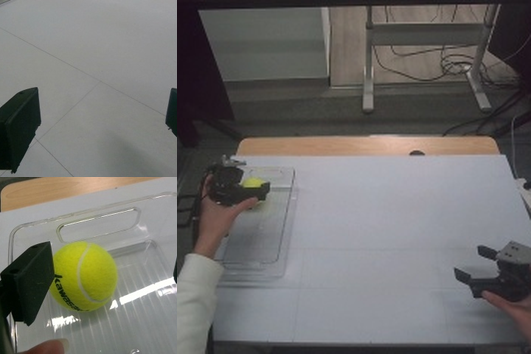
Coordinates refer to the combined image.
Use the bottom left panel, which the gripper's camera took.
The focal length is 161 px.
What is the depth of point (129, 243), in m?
0.219
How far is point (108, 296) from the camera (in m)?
0.151
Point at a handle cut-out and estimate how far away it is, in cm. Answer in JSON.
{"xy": [99, 224], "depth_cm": 23.3}
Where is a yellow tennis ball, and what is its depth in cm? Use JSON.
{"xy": [83, 277], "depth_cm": 13.3}
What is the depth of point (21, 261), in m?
0.078
